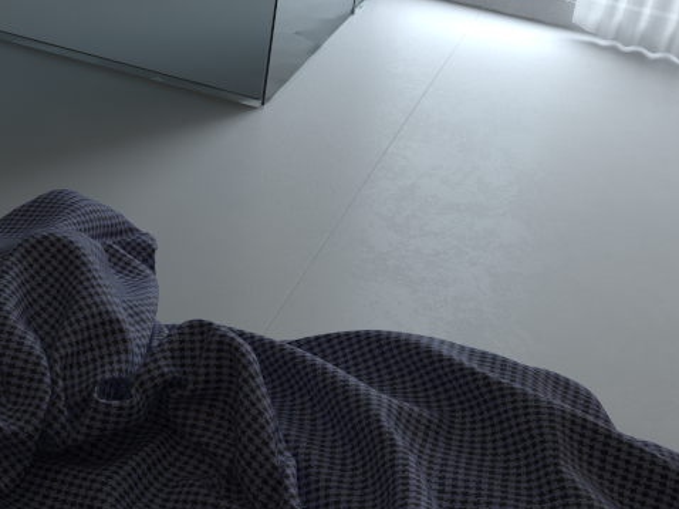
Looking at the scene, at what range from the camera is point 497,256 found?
282 cm

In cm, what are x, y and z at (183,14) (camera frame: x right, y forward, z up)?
(-41, 325, 63)

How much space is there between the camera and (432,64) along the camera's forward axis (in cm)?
374

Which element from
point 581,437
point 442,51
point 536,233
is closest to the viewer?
point 581,437

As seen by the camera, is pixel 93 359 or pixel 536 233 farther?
pixel 536 233

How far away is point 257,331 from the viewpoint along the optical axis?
96.1 inches

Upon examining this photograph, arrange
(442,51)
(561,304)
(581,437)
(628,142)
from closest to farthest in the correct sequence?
(581,437), (561,304), (628,142), (442,51)

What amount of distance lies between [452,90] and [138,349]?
2363mm

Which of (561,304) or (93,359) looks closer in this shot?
(93,359)

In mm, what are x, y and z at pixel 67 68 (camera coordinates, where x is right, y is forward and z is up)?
(-737, 3341, 496)

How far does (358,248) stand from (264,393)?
1.52 metres

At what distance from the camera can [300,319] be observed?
2500 millimetres

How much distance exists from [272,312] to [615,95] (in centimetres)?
166

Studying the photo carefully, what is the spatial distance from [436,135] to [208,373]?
211 cm

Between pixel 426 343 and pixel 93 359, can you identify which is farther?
pixel 426 343

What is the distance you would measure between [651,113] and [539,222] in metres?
0.87

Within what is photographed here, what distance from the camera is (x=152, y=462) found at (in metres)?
1.28

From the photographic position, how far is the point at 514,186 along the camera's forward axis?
10.2ft

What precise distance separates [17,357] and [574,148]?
2.35m

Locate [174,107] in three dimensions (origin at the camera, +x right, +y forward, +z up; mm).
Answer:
(-430, 3233, 379)

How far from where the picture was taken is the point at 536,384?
137 centimetres

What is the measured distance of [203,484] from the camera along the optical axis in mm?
1258

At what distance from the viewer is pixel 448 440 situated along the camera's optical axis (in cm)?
130
